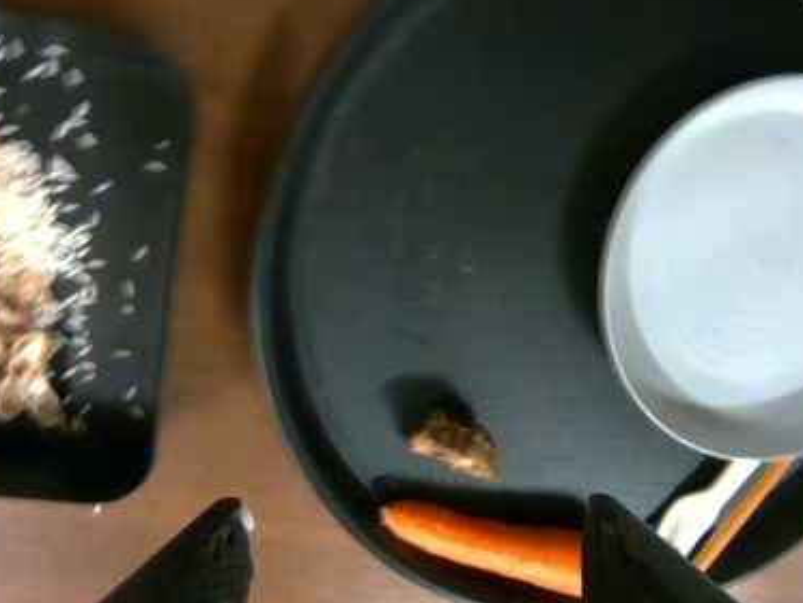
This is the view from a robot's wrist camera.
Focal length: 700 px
(1) Is the carrot at 532,554 on the gripper's right or left side? Answer in a sentence.
Solution: In the photo, the carrot at 532,554 is found to the right of the gripper.
(2) Looking at the image, how far left or right of the fingertips is the shallow black tray at 599,7? Answer in a sentence.
Solution: To be in line with the shallow black tray at 599,7, the fingertips should slide 3.1 in right.
(3) Looking at the wrist camera feed, what's the up/down separation between the carrot at 532,554 and the gripper's pointing line? Answer in a sentence.
Solution: The gripper's vertical error to the carrot at 532,554, expressed in its own frame, is 7.8 in down.
